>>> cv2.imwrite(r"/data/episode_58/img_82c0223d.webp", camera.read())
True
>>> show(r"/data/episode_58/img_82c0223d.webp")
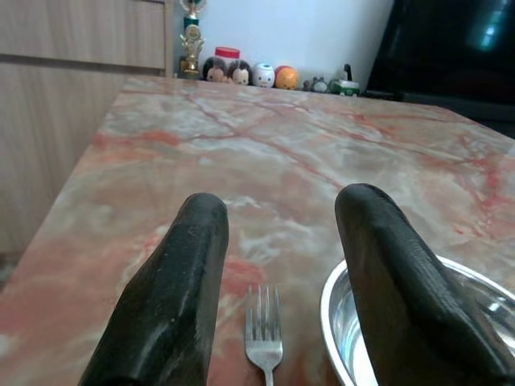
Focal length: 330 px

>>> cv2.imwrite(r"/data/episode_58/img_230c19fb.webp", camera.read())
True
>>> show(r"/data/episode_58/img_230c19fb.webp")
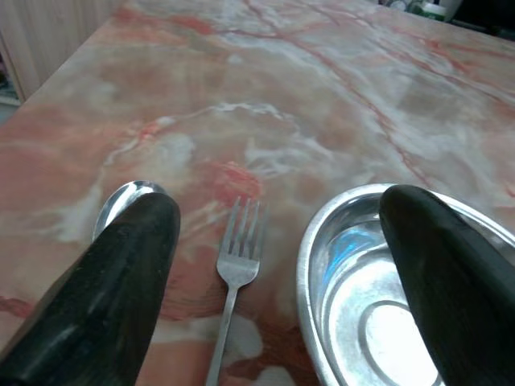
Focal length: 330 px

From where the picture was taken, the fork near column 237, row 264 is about 6.8 in away.
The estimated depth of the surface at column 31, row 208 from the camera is 6.8 in.
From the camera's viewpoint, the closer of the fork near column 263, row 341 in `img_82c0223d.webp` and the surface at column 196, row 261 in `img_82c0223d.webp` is the surface at column 196, row 261 in `img_82c0223d.webp`.
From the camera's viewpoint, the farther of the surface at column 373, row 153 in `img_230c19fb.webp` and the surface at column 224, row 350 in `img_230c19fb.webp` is the surface at column 373, row 153 in `img_230c19fb.webp`.
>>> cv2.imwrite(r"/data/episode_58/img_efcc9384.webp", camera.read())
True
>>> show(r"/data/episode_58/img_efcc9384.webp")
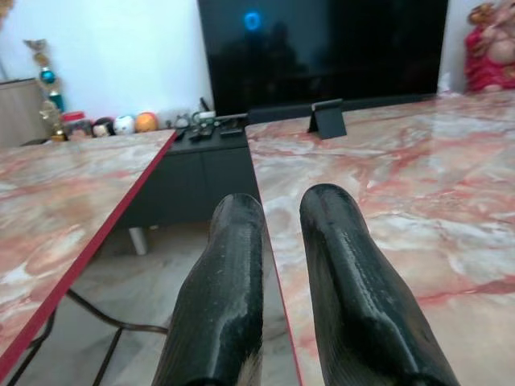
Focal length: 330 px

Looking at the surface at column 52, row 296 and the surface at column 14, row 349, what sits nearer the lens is the surface at column 14, row 349.
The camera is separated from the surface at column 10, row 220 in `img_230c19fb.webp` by 6.5 in.
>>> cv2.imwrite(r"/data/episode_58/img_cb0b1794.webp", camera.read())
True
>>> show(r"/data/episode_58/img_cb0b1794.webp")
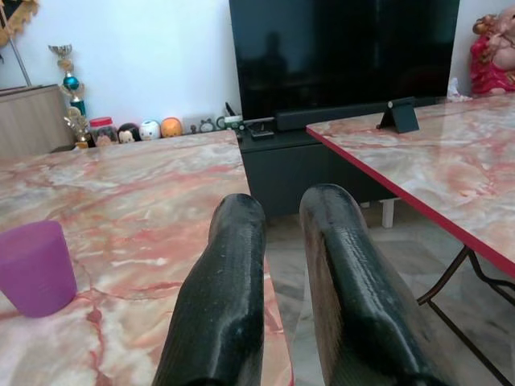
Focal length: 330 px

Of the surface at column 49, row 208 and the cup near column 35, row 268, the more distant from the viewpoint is the surface at column 49, row 208.
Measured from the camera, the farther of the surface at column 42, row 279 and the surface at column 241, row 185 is the surface at column 241, row 185.
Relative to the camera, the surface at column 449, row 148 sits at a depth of 24.6 in.
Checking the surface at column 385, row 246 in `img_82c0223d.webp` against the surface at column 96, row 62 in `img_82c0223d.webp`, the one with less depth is the surface at column 385, row 246 in `img_82c0223d.webp`.
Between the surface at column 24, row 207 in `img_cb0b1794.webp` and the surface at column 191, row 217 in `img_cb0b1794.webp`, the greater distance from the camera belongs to the surface at column 24, row 207 in `img_cb0b1794.webp`.
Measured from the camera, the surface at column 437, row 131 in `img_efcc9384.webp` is 25.7 in away.
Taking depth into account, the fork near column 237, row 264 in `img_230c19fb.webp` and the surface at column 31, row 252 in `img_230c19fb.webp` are 4.0 in apart.
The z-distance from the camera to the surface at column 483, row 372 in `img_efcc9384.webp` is 8.2 in.
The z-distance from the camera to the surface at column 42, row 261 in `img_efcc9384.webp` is 15.1 in.
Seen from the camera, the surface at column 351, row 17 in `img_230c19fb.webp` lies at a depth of 22.2 in.
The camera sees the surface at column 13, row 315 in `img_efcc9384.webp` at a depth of 12.2 in.
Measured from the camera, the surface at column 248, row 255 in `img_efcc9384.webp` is 2.8 in away.
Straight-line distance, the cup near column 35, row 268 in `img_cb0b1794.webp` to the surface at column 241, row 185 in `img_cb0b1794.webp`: 13.4 in.
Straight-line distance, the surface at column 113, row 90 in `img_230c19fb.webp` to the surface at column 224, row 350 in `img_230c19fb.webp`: 8.6 in.
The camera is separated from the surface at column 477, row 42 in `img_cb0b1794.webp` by 58.9 in.
